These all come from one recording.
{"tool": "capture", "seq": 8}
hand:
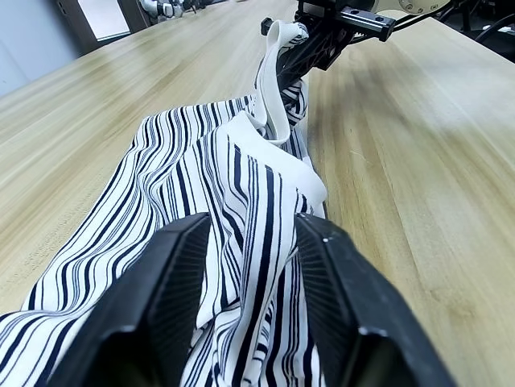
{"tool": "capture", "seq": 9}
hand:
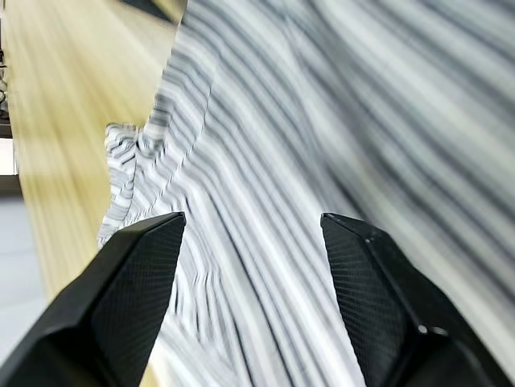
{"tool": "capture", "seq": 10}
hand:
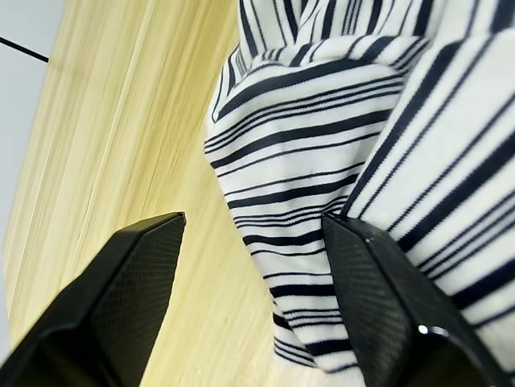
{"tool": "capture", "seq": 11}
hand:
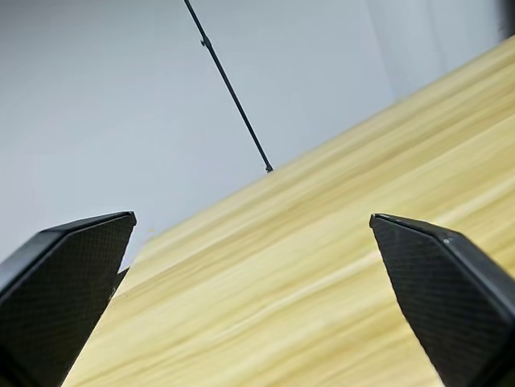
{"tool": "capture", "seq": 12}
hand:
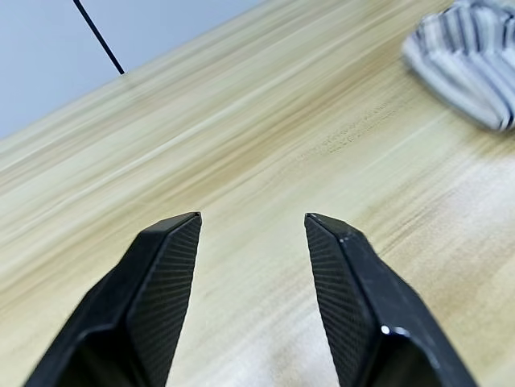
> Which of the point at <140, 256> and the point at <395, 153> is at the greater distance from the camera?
The point at <395, 153>.
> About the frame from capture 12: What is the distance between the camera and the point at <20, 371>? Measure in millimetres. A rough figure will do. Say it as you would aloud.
One hundred fifty millimetres.
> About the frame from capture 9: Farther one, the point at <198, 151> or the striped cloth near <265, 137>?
The point at <198, 151>.
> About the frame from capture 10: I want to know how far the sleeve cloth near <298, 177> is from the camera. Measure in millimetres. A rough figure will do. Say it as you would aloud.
Ninety-eight millimetres.
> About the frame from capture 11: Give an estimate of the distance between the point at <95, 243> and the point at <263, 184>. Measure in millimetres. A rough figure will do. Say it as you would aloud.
Eight hundred fifty millimetres.
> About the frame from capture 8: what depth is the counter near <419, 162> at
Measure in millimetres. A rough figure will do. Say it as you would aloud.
Two hundred three millimetres.
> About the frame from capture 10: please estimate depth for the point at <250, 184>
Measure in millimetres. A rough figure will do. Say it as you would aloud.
One hundred twelve millimetres.
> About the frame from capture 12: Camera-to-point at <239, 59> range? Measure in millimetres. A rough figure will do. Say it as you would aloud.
Four hundred thirty-three millimetres.
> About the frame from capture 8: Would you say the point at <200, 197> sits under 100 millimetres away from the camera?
No.
